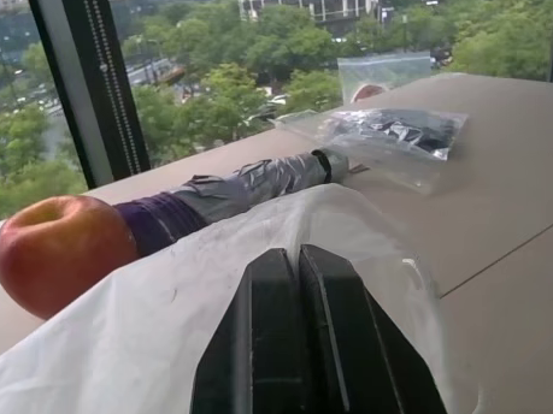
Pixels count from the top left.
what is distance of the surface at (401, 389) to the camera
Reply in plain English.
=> I'd estimate 6.1 cm.
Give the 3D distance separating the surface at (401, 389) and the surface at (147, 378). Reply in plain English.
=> Somewhere around 5.9 cm.
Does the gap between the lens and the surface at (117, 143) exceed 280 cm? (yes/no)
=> no
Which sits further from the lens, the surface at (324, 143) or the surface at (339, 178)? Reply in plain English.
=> The surface at (324, 143) is more distant.
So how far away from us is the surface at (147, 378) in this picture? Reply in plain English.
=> Close to 9.9 cm.
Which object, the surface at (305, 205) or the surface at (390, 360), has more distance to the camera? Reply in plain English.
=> I think the surface at (305, 205).
